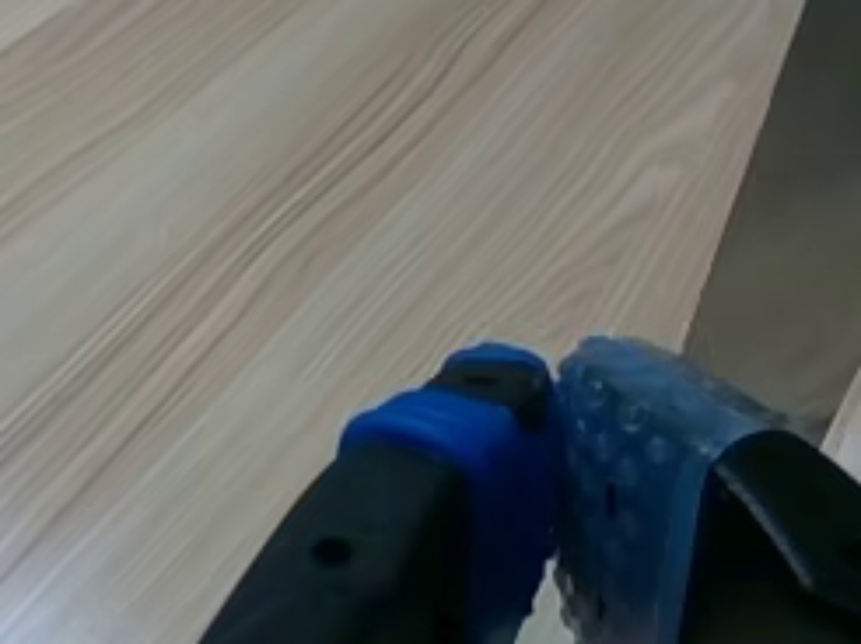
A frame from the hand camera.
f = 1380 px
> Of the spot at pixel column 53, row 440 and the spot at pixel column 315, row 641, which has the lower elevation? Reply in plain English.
The spot at pixel column 53, row 440 is lower.
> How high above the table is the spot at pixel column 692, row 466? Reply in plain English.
It's 213 mm up.
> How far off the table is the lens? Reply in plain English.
It's 289 mm up.
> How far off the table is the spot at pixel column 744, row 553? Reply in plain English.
It's 213 mm up.
